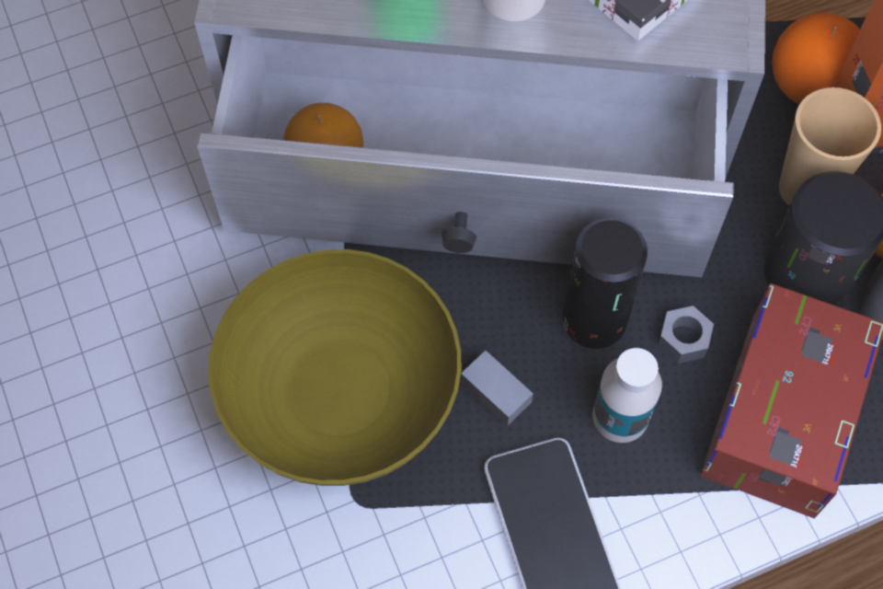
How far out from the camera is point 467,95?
1.194m

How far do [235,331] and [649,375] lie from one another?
1.074 ft

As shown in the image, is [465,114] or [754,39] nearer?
[754,39]

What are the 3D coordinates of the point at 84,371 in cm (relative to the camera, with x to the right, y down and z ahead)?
(-29.1, 6.2, 110.2)

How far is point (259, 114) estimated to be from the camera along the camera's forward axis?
46.70 inches

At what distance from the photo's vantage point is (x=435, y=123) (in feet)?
3.876

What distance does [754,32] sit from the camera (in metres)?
1.038

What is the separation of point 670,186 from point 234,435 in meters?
0.374

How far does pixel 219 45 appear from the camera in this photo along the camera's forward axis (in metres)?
1.082

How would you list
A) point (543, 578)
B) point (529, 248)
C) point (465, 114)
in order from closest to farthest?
point (543, 578), point (529, 248), point (465, 114)

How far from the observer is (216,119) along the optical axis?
1.055 metres

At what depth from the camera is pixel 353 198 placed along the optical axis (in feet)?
3.485

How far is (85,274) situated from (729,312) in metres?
0.539

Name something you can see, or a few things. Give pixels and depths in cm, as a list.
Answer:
- nut (691, 321): 110.5 cm
- bottle (627, 396): 99.9 cm

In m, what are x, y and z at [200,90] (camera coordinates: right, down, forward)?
(-0.217, -0.183, 1.216)

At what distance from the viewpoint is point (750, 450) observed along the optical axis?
1000mm

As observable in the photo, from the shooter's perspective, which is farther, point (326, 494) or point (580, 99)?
point (580, 99)

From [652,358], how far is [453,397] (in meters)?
0.152
